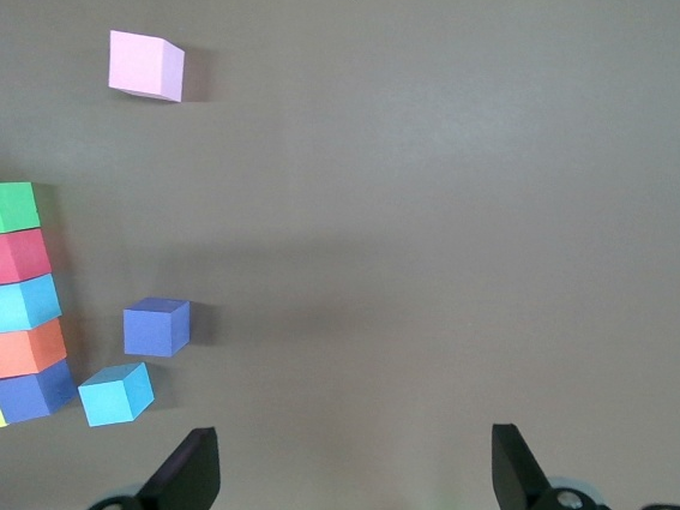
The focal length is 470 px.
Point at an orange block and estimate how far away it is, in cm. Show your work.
Pixel: (30, 352)
Edge pixels: (24, 330), (36, 372)
Size in pixels = √((36 - 24)² + (372 - 330)²) = 44 px
Actual size ≈ 5.8 cm
Depth = focal length × actual size / size in pixels = 470 × 5.8 / 44 = 62.0 cm
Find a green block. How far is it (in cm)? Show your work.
Pixel: (19, 215)
Edge pixels: (20, 183), (20, 229)
Size in pixels = 229 - 183 = 46 px
Actual size ≈ 6.1 cm
Depth = focal length × actual size / size in pixels = 470 × 6.1 / 46 = 62.3 cm
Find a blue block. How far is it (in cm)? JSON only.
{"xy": [156, 325], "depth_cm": 58.8}
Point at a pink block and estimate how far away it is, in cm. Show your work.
Pixel: (145, 64)
Edge pixels: (141, 95), (150, 36)
Size in pixels = √((150 - 141)² + (95 - 36)²) = 60 px
Actual size ≈ 6.5 cm
Depth = focal length × actual size / size in pixels = 470 × 6.5 / 60 = 50.9 cm
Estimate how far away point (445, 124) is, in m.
0.602
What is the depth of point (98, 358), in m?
0.660
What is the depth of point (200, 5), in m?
0.570
